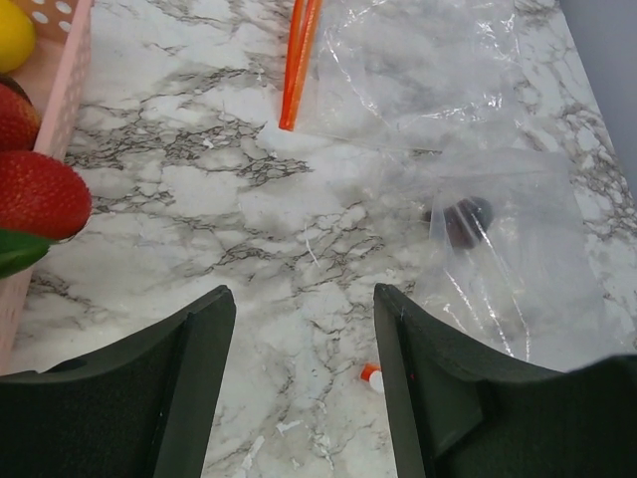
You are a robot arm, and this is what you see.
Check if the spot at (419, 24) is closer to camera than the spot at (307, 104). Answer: no
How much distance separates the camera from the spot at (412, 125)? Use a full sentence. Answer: In this image, the depth of the spot at (412, 125) is roughly 42.1 cm.
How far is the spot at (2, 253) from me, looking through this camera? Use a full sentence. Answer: From the viewpoint of this photo, the spot at (2, 253) is 14.3 cm away.
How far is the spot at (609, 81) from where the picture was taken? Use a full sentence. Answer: The spot at (609, 81) has a depth from the camera of 64.6 cm.
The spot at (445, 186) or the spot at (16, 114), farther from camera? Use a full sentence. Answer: Of the spot at (445, 186) and the spot at (16, 114), the one with the larger depth is the spot at (445, 186).
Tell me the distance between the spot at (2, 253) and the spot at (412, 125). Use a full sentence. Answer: The spot at (2, 253) and the spot at (412, 125) are 37.6 cm apart.
